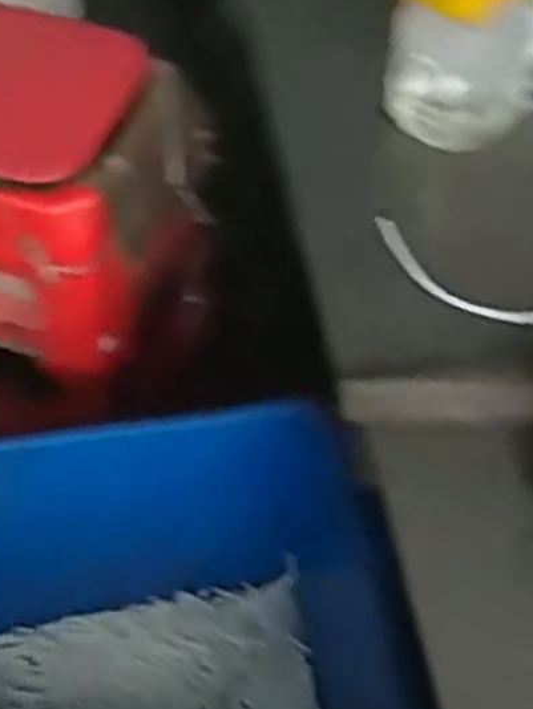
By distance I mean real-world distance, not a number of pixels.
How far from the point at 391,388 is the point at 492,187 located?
11.10 inches

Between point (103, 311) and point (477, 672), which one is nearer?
point (477, 672)

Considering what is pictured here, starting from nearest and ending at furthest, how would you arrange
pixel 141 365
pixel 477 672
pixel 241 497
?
pixel 477 672, pixel 241 497, pixel 141 365

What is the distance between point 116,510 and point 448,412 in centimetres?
36.6

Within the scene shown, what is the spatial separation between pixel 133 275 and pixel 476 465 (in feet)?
1.865

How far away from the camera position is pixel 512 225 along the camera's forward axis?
0.976m

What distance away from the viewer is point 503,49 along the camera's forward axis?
92.2 cm

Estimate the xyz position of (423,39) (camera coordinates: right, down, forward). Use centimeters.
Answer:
(13.7, -27.7, 93.8)

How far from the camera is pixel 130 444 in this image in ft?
3.048

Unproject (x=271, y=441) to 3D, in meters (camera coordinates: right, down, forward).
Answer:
(0.005, 0.077, 0.931)

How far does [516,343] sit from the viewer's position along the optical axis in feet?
2.719

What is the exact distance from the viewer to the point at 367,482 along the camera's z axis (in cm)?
74.3

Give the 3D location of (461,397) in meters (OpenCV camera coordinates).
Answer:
(0.146, 0.033, 0.794)

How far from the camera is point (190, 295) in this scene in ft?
4.634

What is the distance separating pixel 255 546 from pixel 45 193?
1.382ft

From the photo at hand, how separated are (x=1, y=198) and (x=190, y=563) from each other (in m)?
0.424

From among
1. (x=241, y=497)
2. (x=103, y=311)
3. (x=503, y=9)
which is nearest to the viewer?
(x=503, y=9)

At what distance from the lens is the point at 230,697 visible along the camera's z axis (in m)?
1.036

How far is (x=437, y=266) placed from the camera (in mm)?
996

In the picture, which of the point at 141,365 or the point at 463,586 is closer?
the point at 463,586

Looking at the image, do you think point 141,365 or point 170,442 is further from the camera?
point 141,365

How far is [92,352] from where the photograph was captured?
1.161 meters

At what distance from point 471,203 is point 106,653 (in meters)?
0.573
